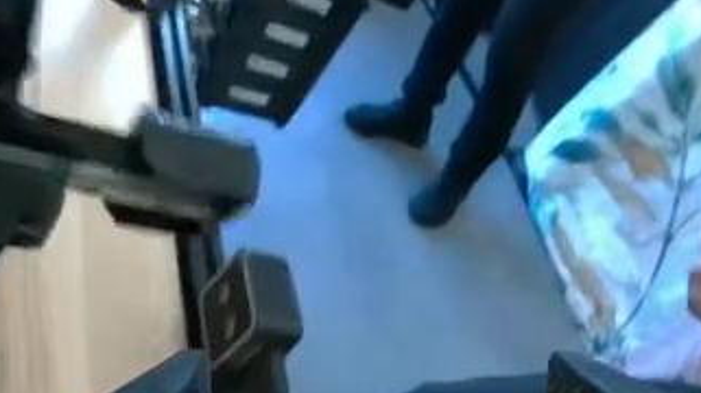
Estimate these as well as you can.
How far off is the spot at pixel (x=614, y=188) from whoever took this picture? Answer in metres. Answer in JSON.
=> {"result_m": 2.356}
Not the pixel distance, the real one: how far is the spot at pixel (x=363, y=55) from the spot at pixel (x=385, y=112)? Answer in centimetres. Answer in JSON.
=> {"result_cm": 45.7}
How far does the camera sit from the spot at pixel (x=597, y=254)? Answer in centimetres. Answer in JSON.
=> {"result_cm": 233.2}
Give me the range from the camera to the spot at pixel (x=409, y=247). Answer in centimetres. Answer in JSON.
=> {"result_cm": 197.5}
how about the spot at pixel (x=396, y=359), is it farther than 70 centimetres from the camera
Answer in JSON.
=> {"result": true}
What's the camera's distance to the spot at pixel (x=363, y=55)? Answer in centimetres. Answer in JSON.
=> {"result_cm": 255.6}
